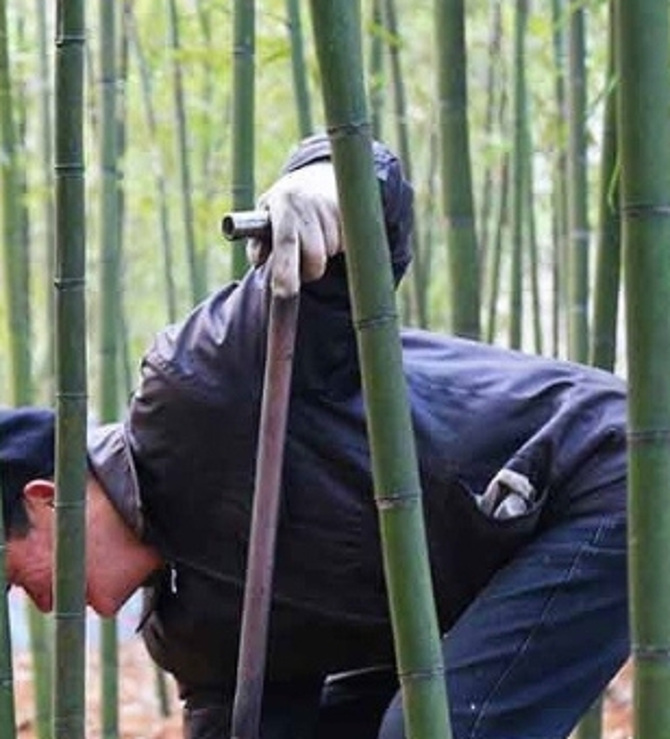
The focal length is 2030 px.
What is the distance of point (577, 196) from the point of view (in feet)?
12.9

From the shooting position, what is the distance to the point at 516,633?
2271mm

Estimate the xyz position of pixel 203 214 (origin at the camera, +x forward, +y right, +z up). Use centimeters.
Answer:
(762, -49, 58)

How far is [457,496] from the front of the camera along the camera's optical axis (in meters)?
2.37

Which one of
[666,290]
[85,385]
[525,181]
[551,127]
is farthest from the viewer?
[551,127]

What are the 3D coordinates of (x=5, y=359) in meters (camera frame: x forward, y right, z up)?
(11.52, -1.87, 0.06)

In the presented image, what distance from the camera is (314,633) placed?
2.44 metres

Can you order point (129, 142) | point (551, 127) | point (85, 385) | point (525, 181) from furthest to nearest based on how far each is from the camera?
point (129, 142)
point (551, 127)
point (525, 181)
point (85, 385)

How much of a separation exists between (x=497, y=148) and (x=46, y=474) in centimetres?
438

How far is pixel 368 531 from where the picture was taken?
2.34 metres

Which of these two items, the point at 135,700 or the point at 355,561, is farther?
the point at 135,700

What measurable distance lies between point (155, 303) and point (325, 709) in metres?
9.51

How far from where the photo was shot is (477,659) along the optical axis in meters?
2.24

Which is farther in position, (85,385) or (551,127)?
(551,127)

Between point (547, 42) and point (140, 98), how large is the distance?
1.84 meters

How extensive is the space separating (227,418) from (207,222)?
17.9 ft

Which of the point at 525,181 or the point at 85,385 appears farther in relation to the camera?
the point at 525,181

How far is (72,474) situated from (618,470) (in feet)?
2.10

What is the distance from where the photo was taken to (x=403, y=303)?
21.6ft

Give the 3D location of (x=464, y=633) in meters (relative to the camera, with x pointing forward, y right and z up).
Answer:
(2.28, 0.15, -0.30)

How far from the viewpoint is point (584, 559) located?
230 centimetres

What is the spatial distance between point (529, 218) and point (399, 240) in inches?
155

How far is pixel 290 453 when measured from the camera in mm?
2342
